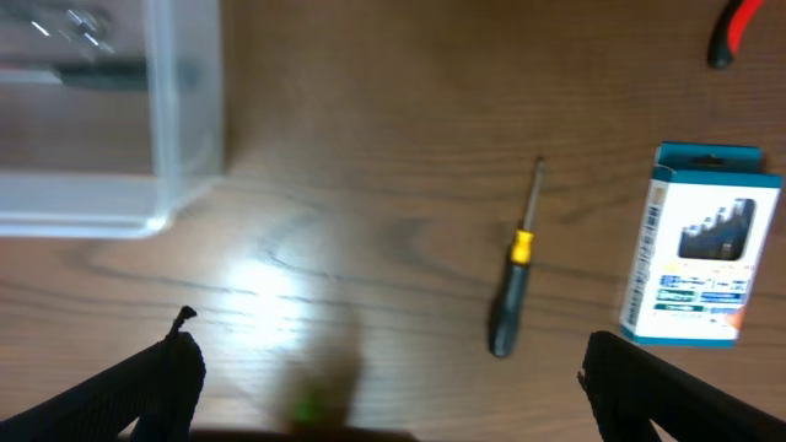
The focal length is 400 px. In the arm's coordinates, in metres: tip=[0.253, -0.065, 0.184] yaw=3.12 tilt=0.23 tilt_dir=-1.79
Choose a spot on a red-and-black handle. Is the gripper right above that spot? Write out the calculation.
Red-and-black handle: pixel (725, 47)
Spot straight below the gripper: (378, 211)
Offset right in the picture ~ 0.225 m
Offset up in the picture ~ 0.112 m
Picture right, in the arm's axes = (cos(yaw), sin(yaw)) = (cos(3.12), sin(3.12)) = (-1.000, 0.022)
Picture up, in the arm's axes = (-sin(yaw), cos(yaw)) = (-0.022, -1.000)
Move = offset right * picture right + offset up * picture up = 0.225 * (-1.000, 0.022) + 0.112 * (-0.022, -1.000) = (-0.227, -0.107) m
Target = tip + move = (0.253, -0.065) + (-0.227, -0.107) = (0.026, -0.172) m
Distance to move = sqrt((-0.227)**2 + (-0.107)**2) = 0.251 m
Lined up (within 0.02 m)? 0.251 >= 0.02, so no
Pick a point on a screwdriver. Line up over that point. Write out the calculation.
Screwdriver: pixel (506, 311)
Spot straight below the gripper: (378, 211)
Offset right in the picture ~ 0.095 m
Offset up in the picture ~ -0.072 m
Picture right, in the arm's axes = (cos(yaw), sin(yaw)) = (cos(3.12), sin(3.12)) = (-1.000, 0.022)
Picture up, in the arm's axes = (-sin(yaw), cos(yaw)) = (-0.022, -1.000)
Move = offset right * picture right + offset up * picture up = 0.095 * (-1.000, 0.022) + (-0.072) * (-0.022, -1.000) = (-0.093, 0.074) m
Target = tip + move = (0.253, -0.065) + (-0.093, 0.074) = (0.160, 0.009) m
Distance to move = sqrt((-0.093)**2 + 0.074**2) = 0.119 m
Lined up before moving (within 0.02 m)? 0.119 >= 0.02, so no
